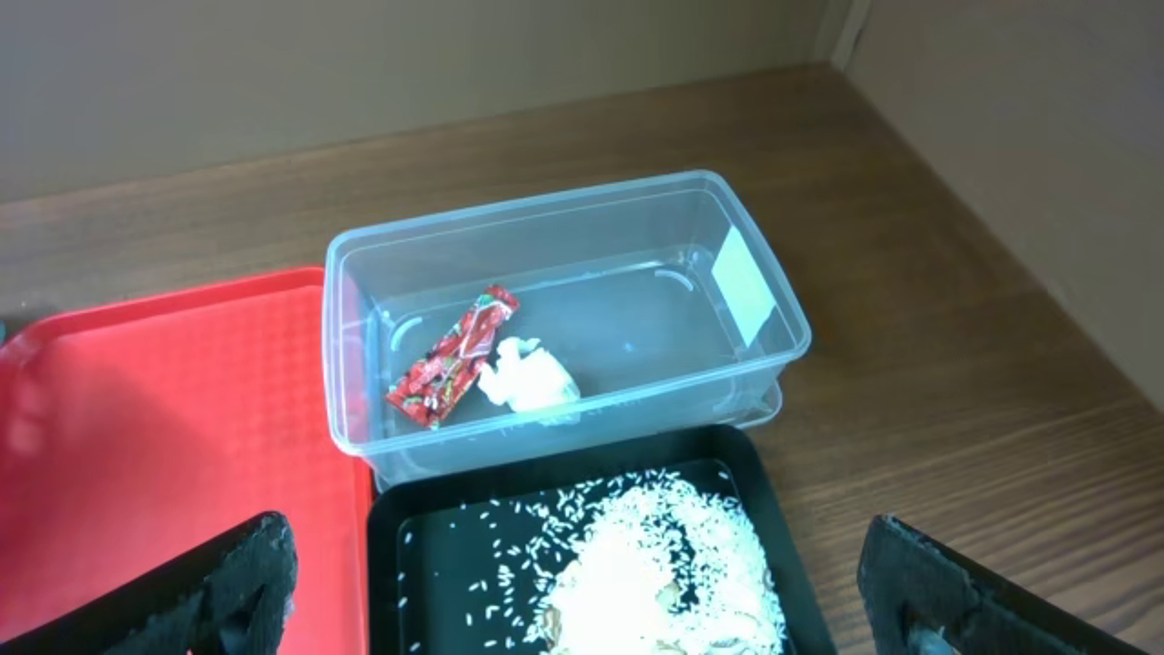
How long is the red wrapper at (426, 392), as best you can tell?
~0.132 m
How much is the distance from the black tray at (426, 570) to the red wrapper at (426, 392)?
~0.129 m
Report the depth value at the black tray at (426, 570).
~0.399 m
